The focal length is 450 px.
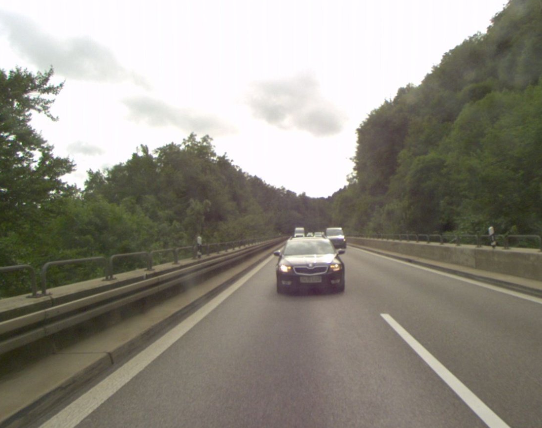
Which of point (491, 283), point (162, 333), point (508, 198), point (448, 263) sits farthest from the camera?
point (508, 198)

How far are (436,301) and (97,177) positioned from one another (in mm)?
62137

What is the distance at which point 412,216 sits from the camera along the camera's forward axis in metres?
46.1

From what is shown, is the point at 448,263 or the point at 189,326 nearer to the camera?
the point at 189,326

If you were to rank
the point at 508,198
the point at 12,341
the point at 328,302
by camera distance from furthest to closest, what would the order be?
1. the point at 508,198
2. the point at 328,302
3. the point at 12,341

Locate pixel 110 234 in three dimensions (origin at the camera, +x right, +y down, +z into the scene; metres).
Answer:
(-9.14, 1.22, 26.50)

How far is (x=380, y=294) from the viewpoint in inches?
459

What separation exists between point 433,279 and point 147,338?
1059cm

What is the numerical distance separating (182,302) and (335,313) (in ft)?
12.1

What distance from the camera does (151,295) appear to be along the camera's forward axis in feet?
28.4

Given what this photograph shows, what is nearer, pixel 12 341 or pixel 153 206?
pixel 12 341

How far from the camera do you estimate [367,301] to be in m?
10.4

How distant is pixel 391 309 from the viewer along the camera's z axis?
9390mm

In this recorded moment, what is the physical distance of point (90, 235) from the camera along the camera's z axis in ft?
84.3

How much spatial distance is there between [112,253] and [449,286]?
17.4 meters

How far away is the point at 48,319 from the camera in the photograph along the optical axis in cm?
554

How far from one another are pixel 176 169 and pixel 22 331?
54.5m

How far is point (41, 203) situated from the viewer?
16.9m

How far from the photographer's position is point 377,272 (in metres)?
17.6

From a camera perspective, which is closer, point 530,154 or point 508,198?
point 530,154

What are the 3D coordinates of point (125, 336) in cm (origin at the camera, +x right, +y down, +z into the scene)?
(-229, 194, 720)

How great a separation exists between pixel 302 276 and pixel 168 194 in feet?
153

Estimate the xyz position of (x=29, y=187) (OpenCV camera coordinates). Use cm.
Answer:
(-714, -76, 1394)
